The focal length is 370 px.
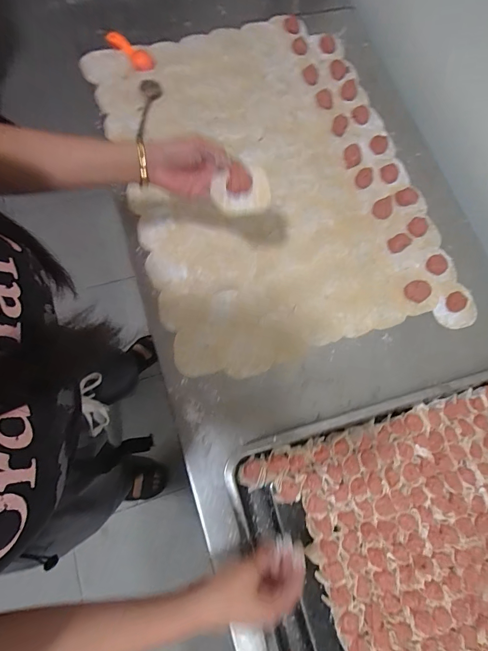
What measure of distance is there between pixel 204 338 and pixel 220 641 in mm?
1032

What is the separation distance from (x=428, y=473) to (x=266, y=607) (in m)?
0.29

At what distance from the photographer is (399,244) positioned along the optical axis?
0.66 meters

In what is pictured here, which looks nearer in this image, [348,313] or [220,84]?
[348,313]

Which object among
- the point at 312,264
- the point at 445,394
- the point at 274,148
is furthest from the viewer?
the point at 274,148

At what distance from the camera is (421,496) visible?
51.3 cm

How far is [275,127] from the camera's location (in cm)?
72.8

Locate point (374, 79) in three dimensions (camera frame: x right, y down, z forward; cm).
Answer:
(25.5, -48.3, 73.1)

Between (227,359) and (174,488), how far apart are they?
856 mm

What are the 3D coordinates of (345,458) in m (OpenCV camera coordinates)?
(0.140, 0.183, 0.515)

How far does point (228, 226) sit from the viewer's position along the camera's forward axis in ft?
2.13

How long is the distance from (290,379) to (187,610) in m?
0.31

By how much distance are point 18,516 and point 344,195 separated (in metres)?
0.66

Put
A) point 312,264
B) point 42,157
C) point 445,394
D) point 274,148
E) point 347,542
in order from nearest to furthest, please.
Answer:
point 42,157 → point 347,542 → point 445,394 → point 312,264 → point 274,148

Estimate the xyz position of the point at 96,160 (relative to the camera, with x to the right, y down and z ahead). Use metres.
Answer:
(-0.181, -0.203, 0.458)

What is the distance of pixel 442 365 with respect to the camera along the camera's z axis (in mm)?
585

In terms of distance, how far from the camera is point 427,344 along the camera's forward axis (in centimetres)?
60.4

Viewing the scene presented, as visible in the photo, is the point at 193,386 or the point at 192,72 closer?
the point at 193,386

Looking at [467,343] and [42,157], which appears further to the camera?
[467,343]

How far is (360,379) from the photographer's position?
0.57 metres

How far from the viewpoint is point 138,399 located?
1.29m

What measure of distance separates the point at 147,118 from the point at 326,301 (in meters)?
0.46

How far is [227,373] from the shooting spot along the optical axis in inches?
22.43
